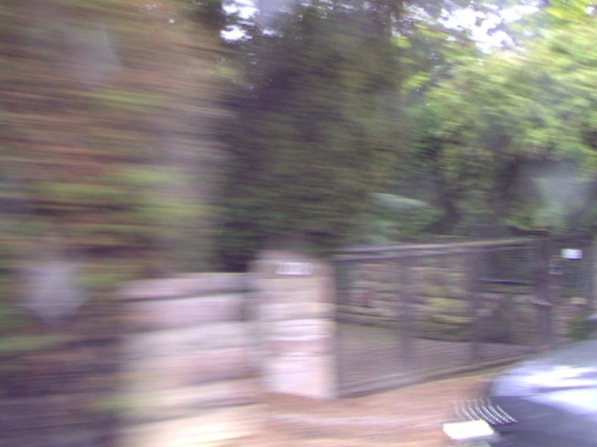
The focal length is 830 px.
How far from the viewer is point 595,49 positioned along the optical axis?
12277 mm

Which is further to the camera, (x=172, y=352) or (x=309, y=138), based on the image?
(x=309, y=138)

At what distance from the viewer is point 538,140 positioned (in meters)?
11.6

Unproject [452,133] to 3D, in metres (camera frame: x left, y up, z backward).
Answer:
(-2.16, 1.24, -12.70)

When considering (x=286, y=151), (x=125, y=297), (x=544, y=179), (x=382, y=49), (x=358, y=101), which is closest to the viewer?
(x=125, y=297)

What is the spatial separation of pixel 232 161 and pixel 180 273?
4019 mm

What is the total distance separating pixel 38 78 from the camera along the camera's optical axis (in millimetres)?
3195

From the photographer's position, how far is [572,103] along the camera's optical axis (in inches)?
457

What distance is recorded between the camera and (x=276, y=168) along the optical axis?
25.3 ft

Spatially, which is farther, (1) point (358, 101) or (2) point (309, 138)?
(1) point (358, 101)

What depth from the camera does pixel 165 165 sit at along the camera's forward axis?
362cm

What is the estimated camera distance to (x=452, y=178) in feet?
49.1

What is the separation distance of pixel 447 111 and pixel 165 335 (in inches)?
378

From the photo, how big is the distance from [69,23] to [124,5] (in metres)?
0.33

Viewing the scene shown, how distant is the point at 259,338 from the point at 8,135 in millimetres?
5458

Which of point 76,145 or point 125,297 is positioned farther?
point 125,297

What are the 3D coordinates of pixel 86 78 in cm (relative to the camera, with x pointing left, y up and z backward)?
(89, 59, -338)

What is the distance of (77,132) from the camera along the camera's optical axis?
3380 millimetres

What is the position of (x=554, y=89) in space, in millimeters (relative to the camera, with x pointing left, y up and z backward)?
(-3277, 1687, -11761)

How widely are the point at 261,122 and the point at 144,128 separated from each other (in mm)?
3996

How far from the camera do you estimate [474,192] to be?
1322 cm

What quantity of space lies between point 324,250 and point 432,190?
20.8 ft

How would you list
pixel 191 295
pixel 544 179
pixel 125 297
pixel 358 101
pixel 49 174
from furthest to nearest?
pixel 544 179, pixel 358 101, pixel 191 295, pixel 125 297, pixel 49 174
